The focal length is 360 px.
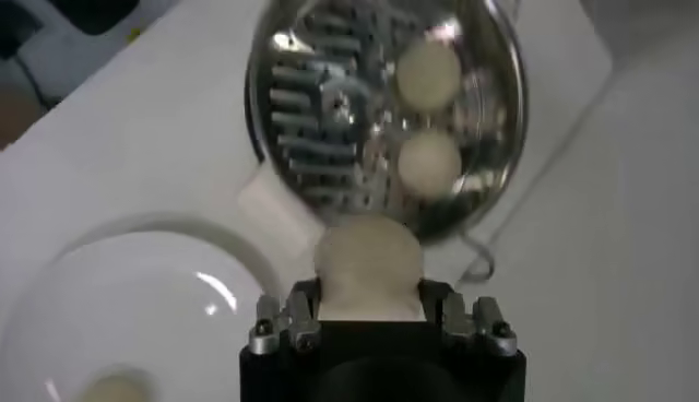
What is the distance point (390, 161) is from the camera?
40.8 cm

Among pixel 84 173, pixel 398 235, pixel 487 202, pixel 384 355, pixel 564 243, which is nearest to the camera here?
pixel 384 355

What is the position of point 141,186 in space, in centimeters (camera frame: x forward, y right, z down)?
(45.5, -27.1, -2.1)

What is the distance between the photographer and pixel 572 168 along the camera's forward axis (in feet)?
2.154

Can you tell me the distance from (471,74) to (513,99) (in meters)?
0.066

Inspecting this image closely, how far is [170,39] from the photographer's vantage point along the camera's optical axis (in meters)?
0.463

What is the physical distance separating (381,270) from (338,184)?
0.607ft

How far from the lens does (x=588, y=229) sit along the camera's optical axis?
53.0 centimetres

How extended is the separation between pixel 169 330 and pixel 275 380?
421mm

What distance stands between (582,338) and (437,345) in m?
0.431

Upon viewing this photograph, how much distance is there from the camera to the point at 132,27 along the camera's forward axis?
2.858 ft

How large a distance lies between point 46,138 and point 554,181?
2.570 ft

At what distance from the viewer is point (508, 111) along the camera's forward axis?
394 millimetres

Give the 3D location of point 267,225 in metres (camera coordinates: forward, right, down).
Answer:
(0.379, -0.092, 0.024)

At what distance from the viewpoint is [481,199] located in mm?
371

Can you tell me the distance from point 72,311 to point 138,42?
1.131ft

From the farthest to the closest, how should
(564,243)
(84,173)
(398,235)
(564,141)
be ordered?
(564,141), (564,243), (84,173), (398,235)

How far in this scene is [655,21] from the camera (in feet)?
2.573

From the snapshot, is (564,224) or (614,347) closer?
(614,347)

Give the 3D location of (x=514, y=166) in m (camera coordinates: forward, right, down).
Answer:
(0.379, 0.172, -0.038)

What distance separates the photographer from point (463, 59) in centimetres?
42.2

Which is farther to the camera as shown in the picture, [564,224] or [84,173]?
[564,224]
